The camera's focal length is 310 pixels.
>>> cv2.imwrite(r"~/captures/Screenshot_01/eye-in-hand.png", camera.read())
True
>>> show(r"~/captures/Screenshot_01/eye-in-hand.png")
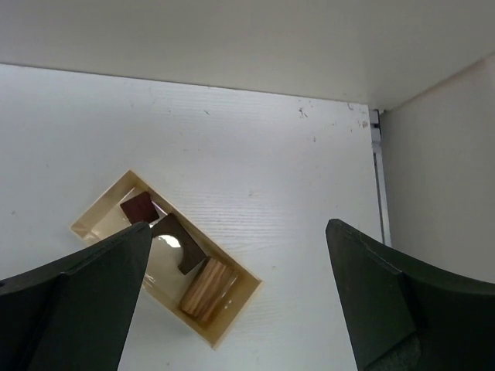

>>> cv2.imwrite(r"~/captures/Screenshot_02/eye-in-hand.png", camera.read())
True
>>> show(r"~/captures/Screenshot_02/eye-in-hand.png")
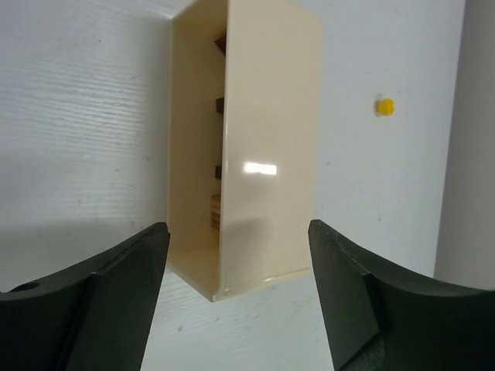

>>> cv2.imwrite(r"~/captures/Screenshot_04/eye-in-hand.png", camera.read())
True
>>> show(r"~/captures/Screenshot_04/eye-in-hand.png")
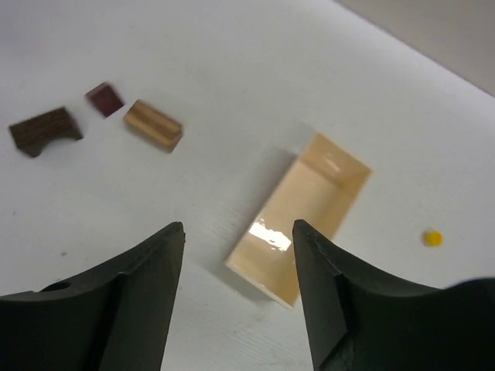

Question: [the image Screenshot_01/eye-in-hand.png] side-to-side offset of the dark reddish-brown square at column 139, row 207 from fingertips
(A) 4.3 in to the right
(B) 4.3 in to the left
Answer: (B)

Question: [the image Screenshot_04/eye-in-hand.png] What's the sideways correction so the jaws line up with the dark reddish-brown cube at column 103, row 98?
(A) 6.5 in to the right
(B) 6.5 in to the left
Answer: (B)

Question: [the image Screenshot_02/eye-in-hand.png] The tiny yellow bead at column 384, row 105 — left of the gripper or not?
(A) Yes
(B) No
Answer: (B)

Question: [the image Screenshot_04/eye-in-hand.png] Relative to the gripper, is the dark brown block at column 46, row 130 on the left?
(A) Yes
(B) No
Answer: (A)

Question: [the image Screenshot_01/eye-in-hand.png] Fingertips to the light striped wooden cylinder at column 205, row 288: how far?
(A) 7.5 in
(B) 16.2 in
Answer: (A)

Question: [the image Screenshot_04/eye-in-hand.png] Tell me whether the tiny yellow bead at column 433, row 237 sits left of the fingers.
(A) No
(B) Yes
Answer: (A)

